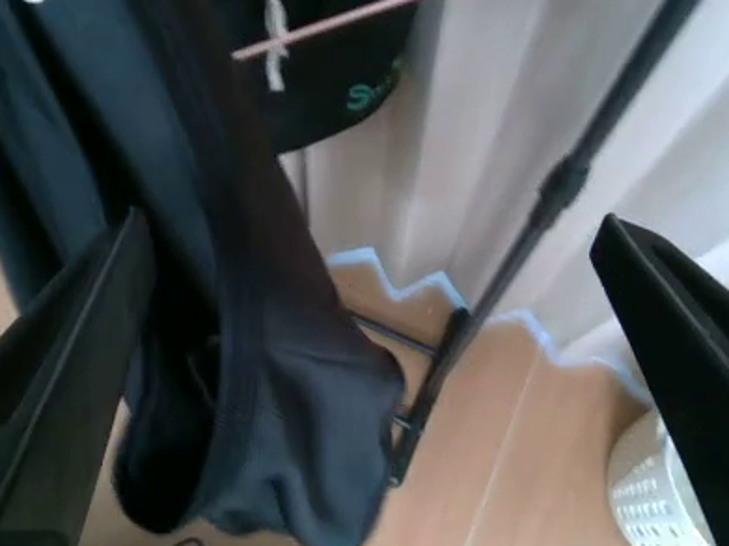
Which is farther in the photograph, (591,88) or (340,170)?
(340,170)

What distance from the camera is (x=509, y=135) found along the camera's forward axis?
86.3cm

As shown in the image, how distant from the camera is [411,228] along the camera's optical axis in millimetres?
1087

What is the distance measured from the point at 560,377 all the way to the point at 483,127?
660 millimetres

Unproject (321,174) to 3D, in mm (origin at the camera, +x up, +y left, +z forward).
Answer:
(180, 78, 1094)

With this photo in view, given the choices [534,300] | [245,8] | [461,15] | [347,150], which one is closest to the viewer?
[245,8]

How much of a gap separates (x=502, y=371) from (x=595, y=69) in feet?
2.579

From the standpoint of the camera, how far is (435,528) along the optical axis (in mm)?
1163

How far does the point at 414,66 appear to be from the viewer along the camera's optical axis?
75.5cm

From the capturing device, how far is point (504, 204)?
960mm

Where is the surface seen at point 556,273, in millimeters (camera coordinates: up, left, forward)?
(1, -362, 1165)

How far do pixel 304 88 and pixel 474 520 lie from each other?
893mm

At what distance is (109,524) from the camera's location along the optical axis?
1140 millimetres

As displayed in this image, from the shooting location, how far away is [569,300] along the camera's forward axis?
116.7 cm

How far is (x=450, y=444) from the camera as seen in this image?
1230 millimetres

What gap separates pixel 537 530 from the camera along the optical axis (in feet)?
3.848

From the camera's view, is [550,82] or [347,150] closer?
[550,82]

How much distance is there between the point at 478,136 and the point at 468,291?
45.7 cm

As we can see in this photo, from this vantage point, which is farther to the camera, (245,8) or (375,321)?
(375,321)

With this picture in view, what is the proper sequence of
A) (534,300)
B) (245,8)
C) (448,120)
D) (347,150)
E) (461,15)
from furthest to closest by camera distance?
1. (534,300)
2. (347,150)
3. (448,120)
4. (461,15)
5. (245,8)

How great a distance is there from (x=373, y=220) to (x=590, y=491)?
681mm

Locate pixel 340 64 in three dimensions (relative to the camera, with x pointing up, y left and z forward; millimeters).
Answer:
(228, 27, 654)

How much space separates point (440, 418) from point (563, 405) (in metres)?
0.259
